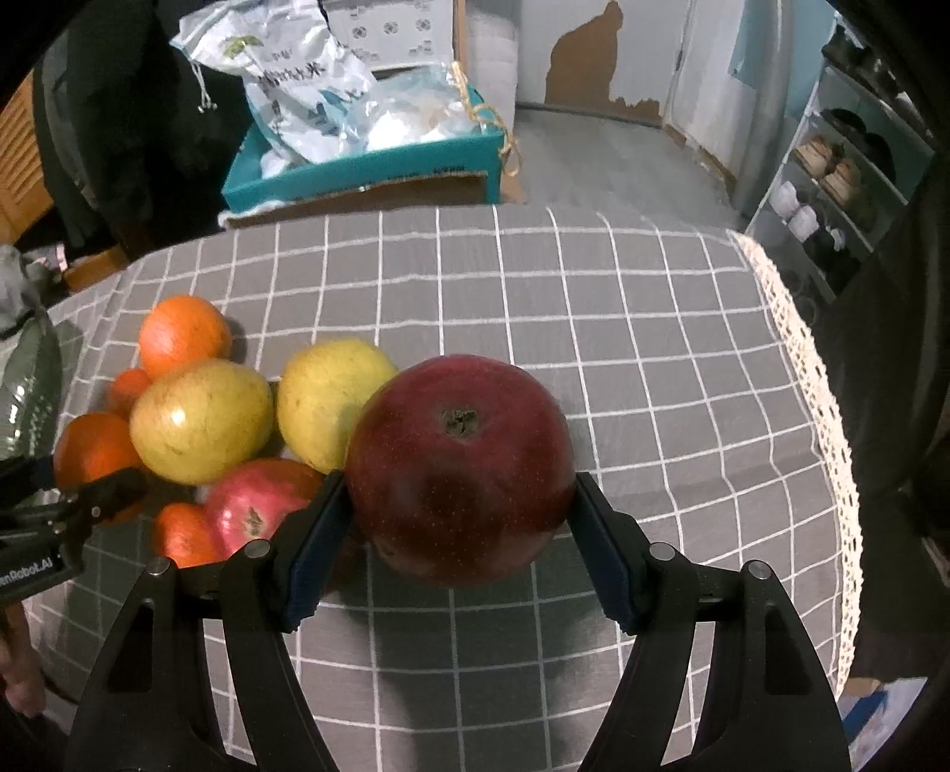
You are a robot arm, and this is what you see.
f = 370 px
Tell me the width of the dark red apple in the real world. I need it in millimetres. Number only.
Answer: 62
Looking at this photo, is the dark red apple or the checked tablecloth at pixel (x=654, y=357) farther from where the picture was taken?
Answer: checked tablecloth
